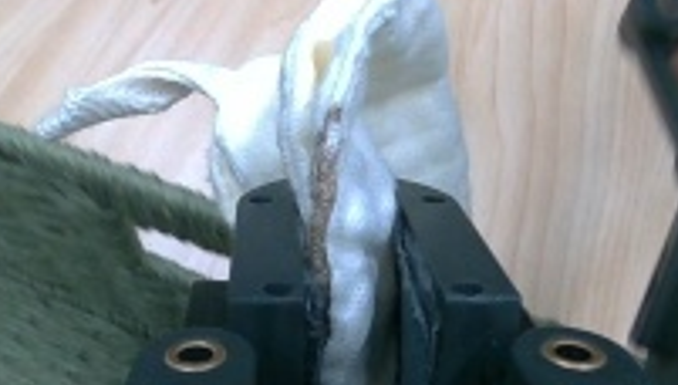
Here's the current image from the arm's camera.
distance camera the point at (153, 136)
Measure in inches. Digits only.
12.7
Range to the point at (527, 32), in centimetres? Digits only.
35.8
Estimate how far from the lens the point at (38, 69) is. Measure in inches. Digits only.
13.6
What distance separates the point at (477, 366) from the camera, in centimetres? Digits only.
8.4
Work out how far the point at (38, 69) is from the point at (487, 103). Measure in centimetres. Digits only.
21.0
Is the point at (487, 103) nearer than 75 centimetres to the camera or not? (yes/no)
yes
